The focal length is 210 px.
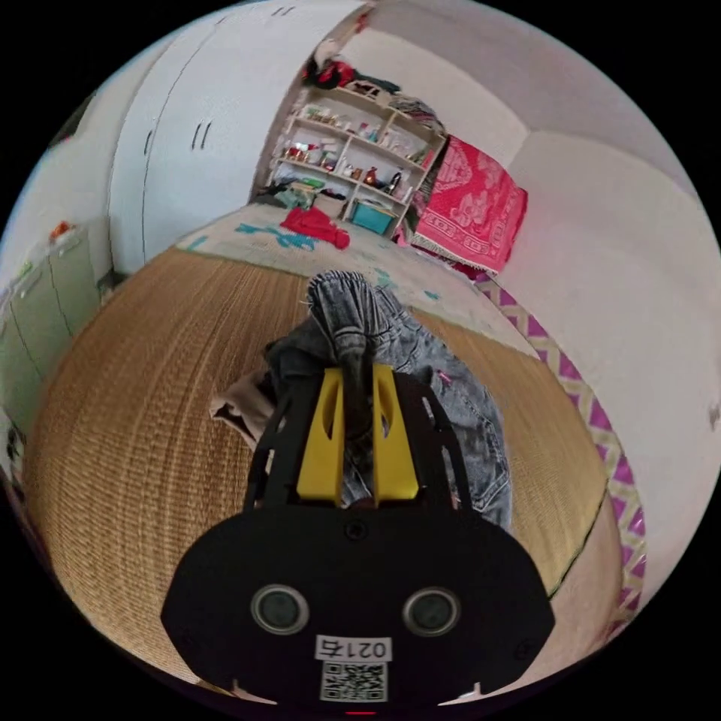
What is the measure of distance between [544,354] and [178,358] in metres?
1.953

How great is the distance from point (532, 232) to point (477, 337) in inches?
55.04

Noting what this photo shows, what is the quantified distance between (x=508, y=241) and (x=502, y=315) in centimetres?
70.7

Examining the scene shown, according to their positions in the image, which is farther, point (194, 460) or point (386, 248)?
point (386, 248)

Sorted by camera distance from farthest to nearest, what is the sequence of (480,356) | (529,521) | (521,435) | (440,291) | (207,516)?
(440,291)
(480,356)
(521,435)
(529,521)
(207,516)

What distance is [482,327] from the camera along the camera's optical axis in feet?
3.676

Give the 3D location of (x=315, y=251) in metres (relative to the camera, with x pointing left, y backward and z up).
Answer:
(0.222, -0.887, 0.529)

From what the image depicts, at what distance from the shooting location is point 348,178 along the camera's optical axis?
4.419ft

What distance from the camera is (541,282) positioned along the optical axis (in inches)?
50.24

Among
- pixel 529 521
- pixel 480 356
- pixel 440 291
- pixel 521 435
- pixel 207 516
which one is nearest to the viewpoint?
pixel 207 516

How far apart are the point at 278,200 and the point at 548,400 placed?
2212mm

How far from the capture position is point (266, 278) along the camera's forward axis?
60.8 cm

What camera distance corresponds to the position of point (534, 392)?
0.883 meters

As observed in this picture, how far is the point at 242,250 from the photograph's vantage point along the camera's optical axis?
2.181 feet

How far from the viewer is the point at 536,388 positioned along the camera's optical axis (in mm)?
926

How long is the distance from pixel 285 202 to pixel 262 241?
2.757ft

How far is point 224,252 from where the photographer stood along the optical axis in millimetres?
611

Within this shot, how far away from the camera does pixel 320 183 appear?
142.7cm

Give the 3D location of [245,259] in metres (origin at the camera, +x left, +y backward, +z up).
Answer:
(0.417, -0.633, 0.380)

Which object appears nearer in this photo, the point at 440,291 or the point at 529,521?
the point at 529,521

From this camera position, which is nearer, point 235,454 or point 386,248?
point 235,454

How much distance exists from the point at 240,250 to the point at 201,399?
634 millimetres

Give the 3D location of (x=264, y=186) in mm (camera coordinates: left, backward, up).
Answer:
(744, -1156, 1348)
